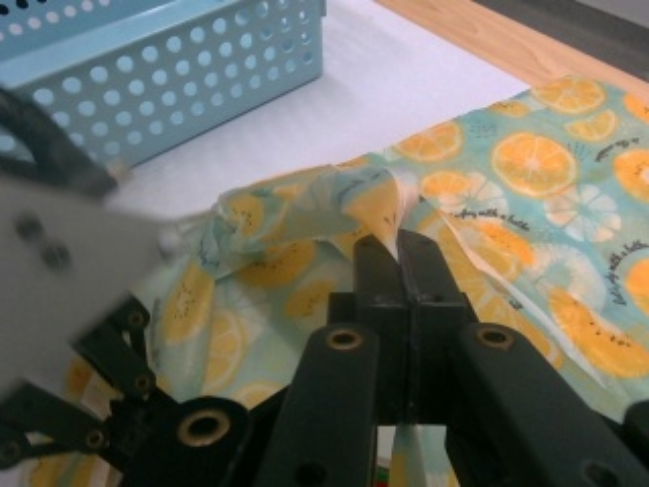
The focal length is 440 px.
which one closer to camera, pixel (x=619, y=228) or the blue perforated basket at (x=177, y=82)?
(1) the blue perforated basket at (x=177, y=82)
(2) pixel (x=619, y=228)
2
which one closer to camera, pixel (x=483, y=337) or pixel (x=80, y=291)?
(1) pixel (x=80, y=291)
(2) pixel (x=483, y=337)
2
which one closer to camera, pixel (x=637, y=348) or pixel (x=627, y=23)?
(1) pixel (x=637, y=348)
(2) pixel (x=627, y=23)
1
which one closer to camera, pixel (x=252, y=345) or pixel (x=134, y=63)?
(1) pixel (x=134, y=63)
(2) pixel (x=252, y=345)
2
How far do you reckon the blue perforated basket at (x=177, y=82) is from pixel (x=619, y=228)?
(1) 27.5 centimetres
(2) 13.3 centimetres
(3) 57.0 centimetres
1
